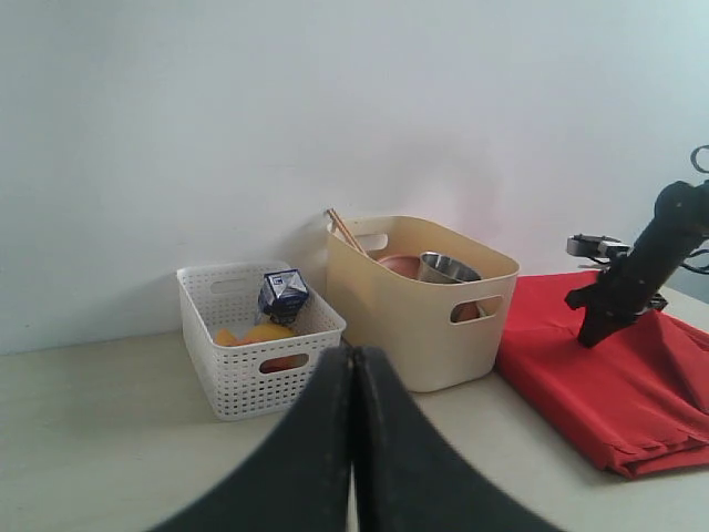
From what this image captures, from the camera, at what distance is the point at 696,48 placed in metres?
0.961

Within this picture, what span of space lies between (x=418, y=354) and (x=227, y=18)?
43.3 cm

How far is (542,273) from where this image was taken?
1.000m

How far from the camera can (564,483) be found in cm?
51.2

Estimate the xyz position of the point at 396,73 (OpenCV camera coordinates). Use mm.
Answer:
(58, -223, 727)

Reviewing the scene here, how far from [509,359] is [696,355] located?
0.252m

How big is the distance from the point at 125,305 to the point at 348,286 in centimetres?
27.7

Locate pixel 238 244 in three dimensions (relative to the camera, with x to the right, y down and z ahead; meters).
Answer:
(-0.150, 0.004, 0.717)

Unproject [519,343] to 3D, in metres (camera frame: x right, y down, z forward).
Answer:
(0.219, 0.134, 0.721)

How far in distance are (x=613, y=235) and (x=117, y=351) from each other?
883 millimetres

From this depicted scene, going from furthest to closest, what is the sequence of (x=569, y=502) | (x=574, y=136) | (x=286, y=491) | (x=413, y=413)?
(x=574, y=136) → (x=569, y=502) → (x=413, y=413) → (x=286, y=491)

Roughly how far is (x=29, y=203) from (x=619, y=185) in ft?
3.062

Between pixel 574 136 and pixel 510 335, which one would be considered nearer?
pixel 510 335

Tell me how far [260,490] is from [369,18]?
691mm

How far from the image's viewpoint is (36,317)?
2.088 feet

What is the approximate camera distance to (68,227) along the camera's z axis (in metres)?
0.618

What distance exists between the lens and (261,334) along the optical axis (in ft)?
2.038

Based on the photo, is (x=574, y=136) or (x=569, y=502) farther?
(x=574, y=136)

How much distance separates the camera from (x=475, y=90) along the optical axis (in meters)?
0.792

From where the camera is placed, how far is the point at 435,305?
0.587 metres

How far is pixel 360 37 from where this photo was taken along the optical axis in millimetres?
687

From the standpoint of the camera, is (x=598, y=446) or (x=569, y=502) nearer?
(x=569, y=502)

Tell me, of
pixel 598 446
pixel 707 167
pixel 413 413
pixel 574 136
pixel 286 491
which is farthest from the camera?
pixel 707 167
